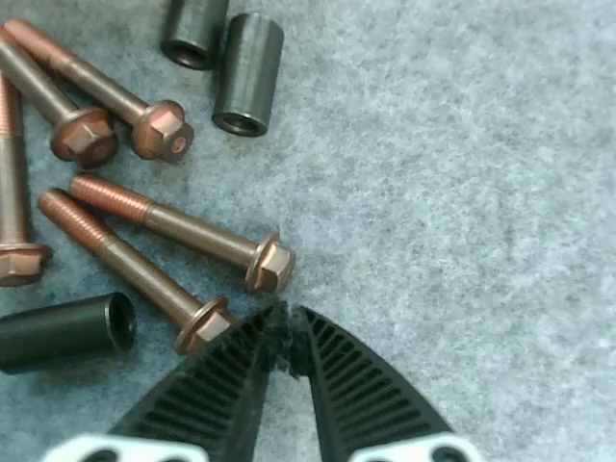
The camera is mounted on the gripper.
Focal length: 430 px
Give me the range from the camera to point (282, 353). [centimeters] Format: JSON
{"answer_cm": 11.3}

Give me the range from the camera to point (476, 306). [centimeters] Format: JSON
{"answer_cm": 13.7}

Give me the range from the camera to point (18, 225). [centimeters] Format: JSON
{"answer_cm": 13.2}

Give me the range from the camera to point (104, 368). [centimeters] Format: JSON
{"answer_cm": 13.4}

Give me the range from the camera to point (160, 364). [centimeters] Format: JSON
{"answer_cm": 13.4}

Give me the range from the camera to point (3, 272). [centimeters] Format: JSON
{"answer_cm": 12.4}

